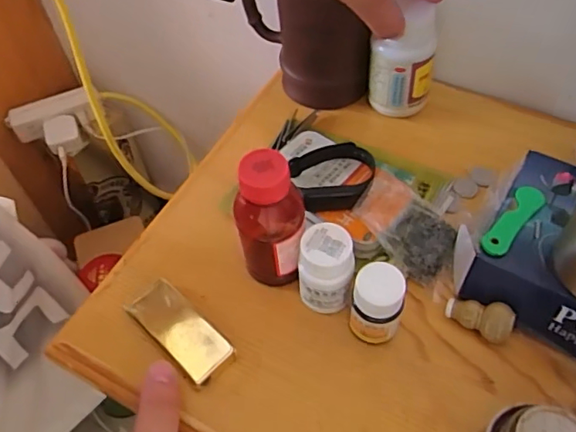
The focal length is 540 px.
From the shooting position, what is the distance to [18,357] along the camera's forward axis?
0.477 metres

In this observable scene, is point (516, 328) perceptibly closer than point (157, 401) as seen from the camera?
No

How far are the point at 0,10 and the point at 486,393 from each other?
27.07 inches

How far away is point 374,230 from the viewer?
1.223 feet

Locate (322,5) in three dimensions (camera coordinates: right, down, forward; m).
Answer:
(0.025, -0.152, 0.391)

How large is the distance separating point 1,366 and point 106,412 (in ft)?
1.282

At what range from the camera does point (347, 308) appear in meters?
0.364

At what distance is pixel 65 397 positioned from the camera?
20.37 inches

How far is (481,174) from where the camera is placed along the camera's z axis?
1.409 ft

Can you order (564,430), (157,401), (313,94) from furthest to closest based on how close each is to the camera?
(313,94)
(157,401)
(564,430)

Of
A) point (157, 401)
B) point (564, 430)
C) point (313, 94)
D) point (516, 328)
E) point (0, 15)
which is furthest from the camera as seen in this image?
point (0, 15)

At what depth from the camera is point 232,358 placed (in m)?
0.349

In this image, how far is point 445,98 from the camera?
1.600 feet

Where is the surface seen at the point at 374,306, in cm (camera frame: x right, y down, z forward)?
(5.0, 5.2, 31.2)

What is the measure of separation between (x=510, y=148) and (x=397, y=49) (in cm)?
12.4

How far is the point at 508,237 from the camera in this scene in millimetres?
340

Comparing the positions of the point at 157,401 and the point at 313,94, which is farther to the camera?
the point at 313,94

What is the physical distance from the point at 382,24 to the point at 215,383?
262mm

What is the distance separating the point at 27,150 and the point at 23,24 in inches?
7.27

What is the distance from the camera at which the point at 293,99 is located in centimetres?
48.4

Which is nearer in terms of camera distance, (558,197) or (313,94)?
(558,197)

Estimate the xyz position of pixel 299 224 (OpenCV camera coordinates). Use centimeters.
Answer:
(0.7, 0.5, 33.7)

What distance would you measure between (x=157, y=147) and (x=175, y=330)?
0.488 m
